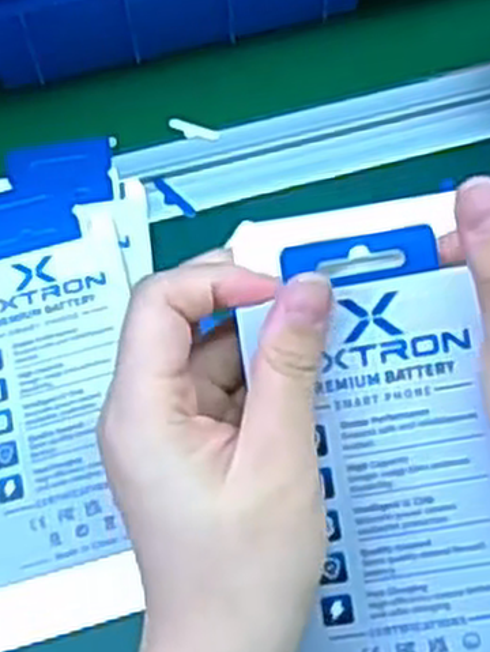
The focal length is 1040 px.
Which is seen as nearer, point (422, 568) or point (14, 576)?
point (422, 568)

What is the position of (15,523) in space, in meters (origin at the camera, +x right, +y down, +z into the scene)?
(-0.086, 0.073, 0.402)

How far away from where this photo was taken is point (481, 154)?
467 mm

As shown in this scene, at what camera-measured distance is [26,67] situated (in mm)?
482

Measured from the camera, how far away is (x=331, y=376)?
0.322 meters

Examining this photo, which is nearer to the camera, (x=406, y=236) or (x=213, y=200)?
(x=406, y=236)

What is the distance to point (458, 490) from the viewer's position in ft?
1.086

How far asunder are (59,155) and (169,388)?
20.7cm

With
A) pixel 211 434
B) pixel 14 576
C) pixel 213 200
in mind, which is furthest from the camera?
pixel 213 200

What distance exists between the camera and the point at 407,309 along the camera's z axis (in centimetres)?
31.9

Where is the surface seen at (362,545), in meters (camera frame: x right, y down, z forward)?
(0.036, 0.067, 0.334)

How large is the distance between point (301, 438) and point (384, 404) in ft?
0.112

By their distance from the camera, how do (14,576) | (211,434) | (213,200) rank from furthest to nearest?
(213,200) > (14,576) > (211,434)

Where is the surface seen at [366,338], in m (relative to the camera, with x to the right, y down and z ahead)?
(0.037, 0.003, 0.321)

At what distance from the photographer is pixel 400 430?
1.074ft

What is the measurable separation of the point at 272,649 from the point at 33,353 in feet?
0.572

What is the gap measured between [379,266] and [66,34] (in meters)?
0.226

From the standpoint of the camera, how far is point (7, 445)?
0.414 metres

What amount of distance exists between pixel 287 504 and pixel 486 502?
7.0cm

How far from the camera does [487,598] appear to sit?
0.337 m

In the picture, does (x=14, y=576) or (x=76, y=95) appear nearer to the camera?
(x=14, y=576)

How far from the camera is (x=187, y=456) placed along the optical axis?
29.6 centimetres
